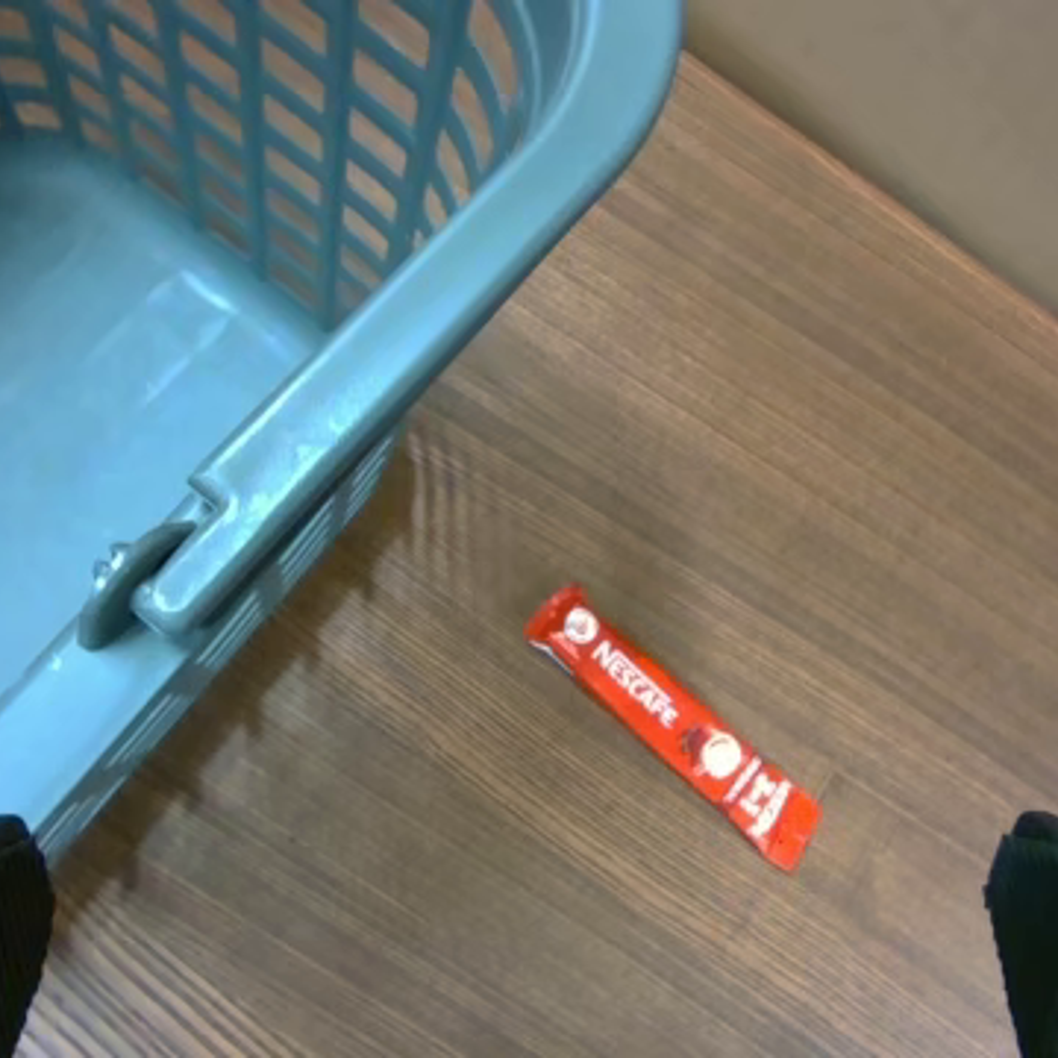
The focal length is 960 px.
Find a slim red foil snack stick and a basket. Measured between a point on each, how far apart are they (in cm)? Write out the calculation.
Slim red foil snack stick: pixel (768, 806), depth ≈ 42.1 cm
Basket: pixel (48, 263), depth ≈ 41.7 cm
Offset in the image plane ≈ 39.7 cm
Depth offset = 42.1 − 41.7 = 0.4 cm
Total distance = √(offset in the image plane² + depth offset²) = √(39.7² + 0.4²) = 39.7 cm
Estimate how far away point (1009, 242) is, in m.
0.506
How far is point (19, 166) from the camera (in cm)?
42.0
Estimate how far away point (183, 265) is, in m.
0.427
